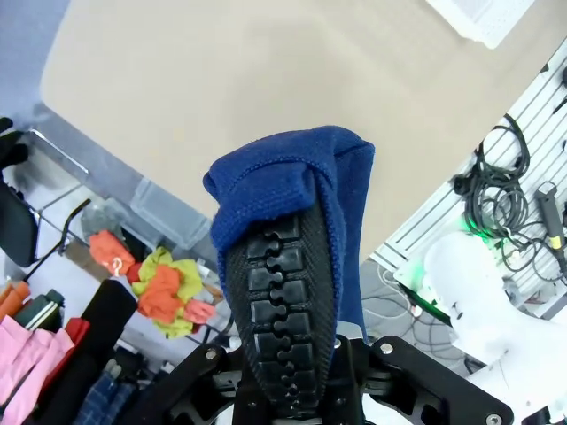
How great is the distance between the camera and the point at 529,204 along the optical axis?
0.562 metres

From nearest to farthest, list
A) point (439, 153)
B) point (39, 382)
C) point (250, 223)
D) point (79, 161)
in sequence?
point (250, 223) < point (439, 153) < point (39, 382) < point (79, 161)

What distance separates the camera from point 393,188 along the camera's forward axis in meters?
0.431

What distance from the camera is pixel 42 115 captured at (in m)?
1.303

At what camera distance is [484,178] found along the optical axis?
523mm

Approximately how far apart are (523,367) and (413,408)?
0.410 metres

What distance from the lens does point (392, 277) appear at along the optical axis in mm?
673

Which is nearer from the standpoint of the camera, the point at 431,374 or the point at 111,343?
the point at 431,374

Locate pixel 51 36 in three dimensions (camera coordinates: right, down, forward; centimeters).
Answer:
(-115.1, -89.3, 109.3)

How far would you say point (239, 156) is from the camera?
3.95 inches

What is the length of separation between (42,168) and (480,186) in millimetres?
1952

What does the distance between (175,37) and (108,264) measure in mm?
1404

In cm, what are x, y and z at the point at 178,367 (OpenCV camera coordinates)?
(-3.7, 5.2, 10.0)

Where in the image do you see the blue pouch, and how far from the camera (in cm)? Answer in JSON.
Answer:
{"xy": [288, 177], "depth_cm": 7.7}

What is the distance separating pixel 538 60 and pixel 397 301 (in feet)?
5.034

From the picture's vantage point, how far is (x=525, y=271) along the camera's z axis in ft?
2.116

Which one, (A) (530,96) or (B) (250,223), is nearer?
(B) (250,223)

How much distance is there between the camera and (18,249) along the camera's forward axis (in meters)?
1.213
